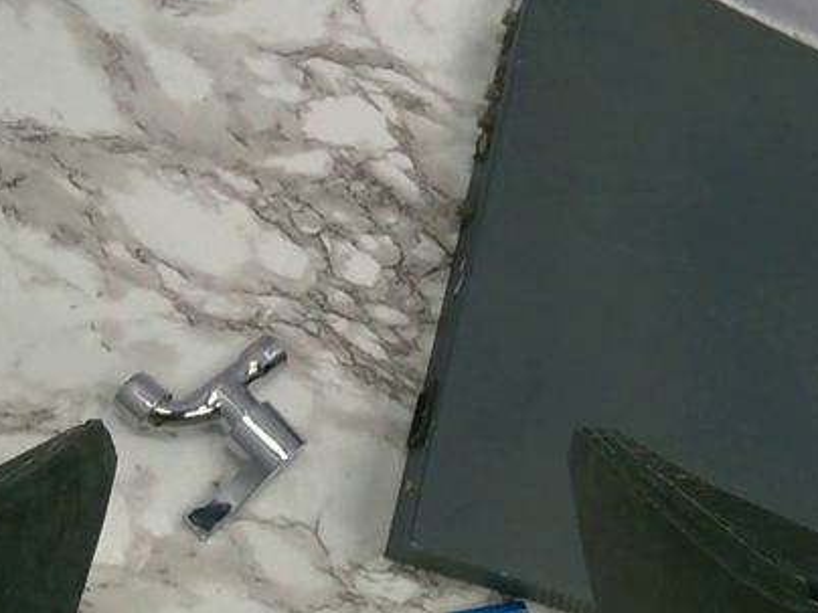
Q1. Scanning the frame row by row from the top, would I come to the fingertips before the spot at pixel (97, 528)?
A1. yes

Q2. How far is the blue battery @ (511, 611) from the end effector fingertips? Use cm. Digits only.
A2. 28.1

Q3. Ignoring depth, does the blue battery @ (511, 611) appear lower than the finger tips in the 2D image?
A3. yes

